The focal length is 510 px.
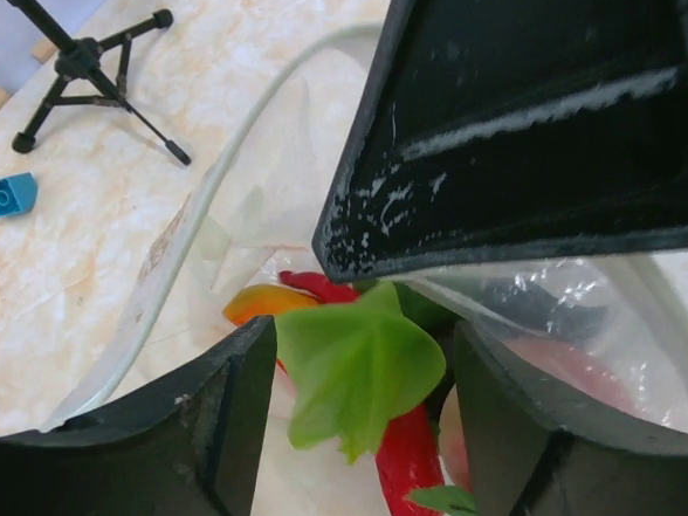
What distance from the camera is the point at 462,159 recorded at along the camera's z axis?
0.284 feet

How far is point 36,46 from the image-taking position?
568mm

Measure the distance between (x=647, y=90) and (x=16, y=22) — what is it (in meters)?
0.667

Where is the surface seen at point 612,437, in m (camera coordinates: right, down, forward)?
(0.035, 0.024, 0.065)

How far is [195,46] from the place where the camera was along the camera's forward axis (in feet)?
1.635

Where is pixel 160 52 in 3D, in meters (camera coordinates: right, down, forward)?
(-0.182, -0.205, 0.509)

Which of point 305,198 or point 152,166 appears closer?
point 305,198

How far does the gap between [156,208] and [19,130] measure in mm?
216

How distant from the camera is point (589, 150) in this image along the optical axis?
0.243 ft

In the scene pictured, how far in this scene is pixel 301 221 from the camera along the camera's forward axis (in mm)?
379

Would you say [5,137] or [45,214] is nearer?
[45,214]

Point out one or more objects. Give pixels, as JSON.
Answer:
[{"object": "red chili", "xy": [406, 460]}, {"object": "orange", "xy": [263, 303]}, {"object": "zipper", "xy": [206, 210]}]

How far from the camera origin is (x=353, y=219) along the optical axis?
0.346 feet

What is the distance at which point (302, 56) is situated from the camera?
0.443 metres

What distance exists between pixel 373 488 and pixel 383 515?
15 mm

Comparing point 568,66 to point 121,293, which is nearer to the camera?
point 568,66

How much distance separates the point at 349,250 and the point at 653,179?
0.059 metres

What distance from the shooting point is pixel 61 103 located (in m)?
0.470
